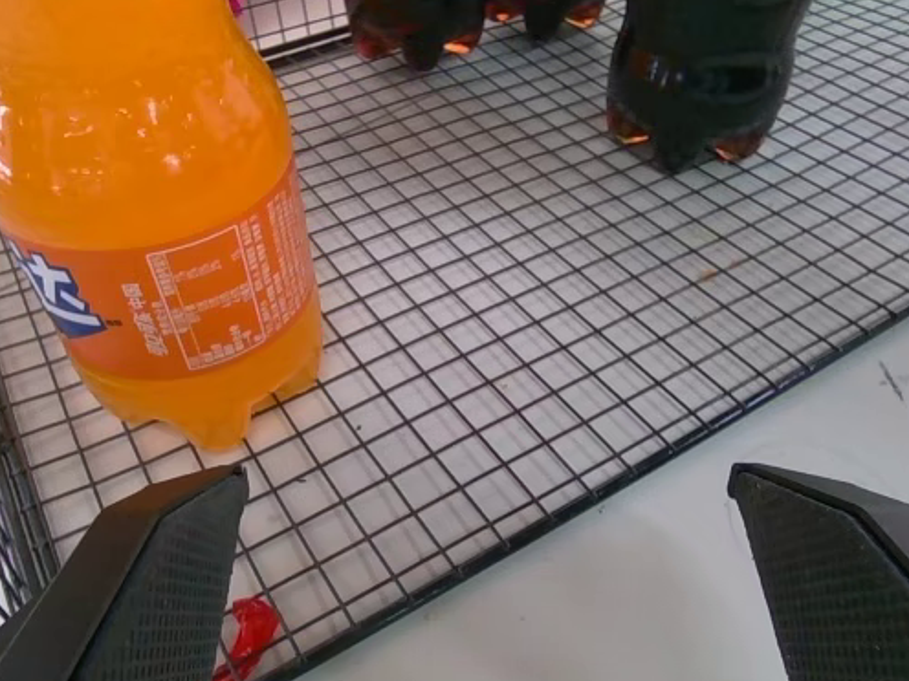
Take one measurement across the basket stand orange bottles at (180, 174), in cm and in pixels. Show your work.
Actual span ≈ 6.0 cm
Edges: (2, 233), (289, 139)
Span in pixels = √((289 - 2)² + (233 - 139)²) = 302 px
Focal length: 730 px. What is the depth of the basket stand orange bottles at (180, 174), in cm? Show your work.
Depth = focal length × actual span / span in pixels = 730 × 6.0 / 302 = 14.5 cm
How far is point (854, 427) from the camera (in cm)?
18.3
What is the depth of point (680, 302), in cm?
21.5
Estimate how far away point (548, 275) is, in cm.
22.5
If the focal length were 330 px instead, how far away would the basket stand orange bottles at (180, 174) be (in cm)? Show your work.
Depth = focal length × actual span / span in pixels = 330 × 6.0 / 302 = 6.6 cm
